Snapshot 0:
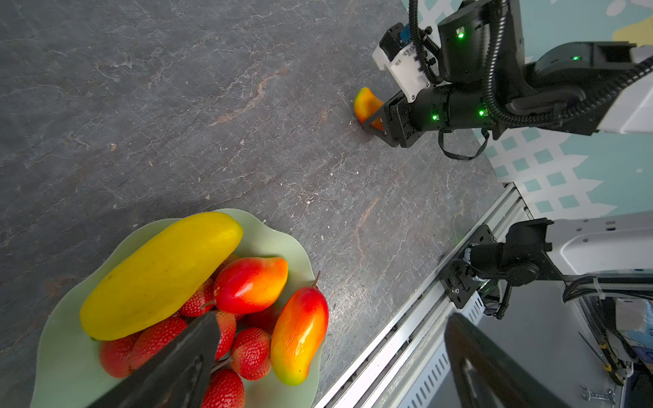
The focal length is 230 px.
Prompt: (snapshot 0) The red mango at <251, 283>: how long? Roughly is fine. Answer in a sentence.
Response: End to end, the red mango at <251, 283> spans about 69 millimetres.

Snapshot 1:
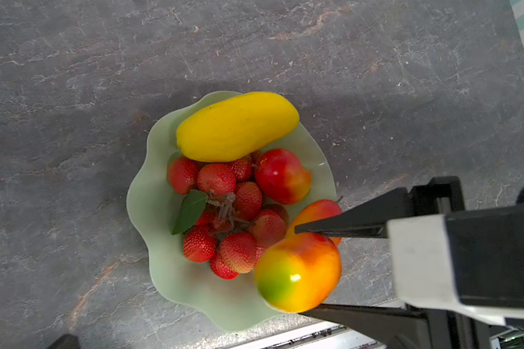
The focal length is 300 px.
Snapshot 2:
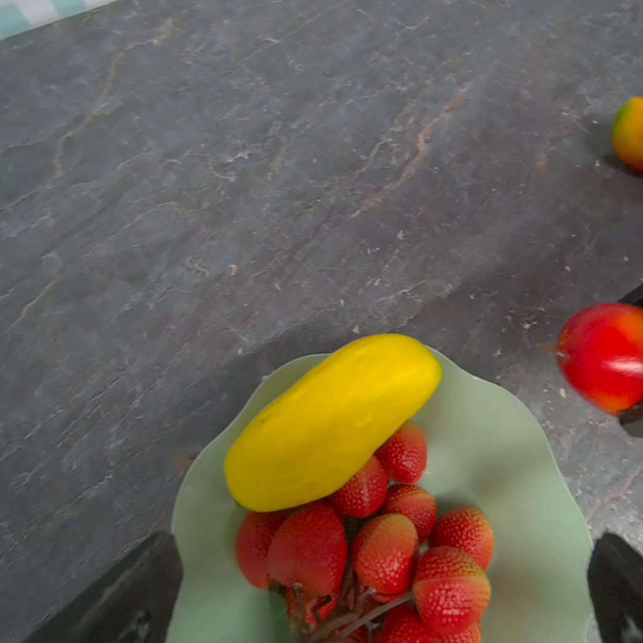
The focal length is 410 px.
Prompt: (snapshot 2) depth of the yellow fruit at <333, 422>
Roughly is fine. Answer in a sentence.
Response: Looking through the camera, the yellow fruit at <333, 422> is about 199 millimetres away.

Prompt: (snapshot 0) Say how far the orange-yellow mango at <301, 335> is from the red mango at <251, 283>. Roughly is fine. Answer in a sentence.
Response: The vector from the orange-yellow mango at <301, 335> to the red mango at <251, 283> has a length of 65 millimetres.

